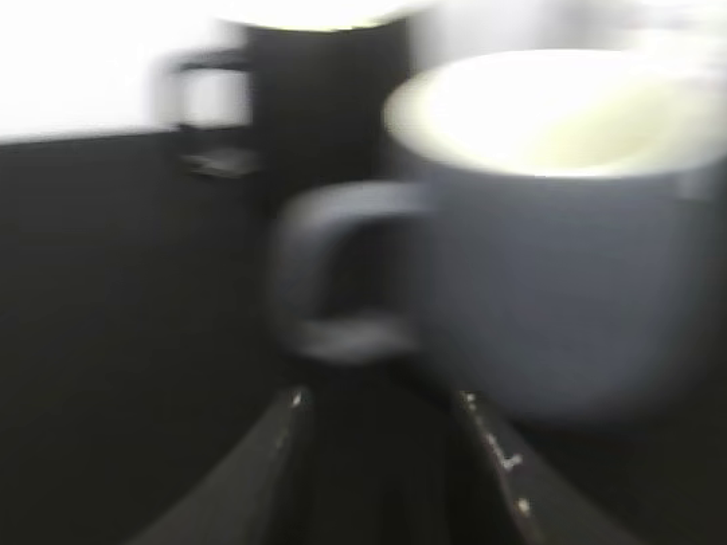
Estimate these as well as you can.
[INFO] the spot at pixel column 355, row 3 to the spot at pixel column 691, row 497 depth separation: 11.0 centimetres.
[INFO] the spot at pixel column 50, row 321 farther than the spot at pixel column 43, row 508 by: 6.0 centimetres.
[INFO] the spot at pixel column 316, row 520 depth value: 17.3 centimetres.
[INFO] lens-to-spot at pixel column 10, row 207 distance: 30.9 centimetres.
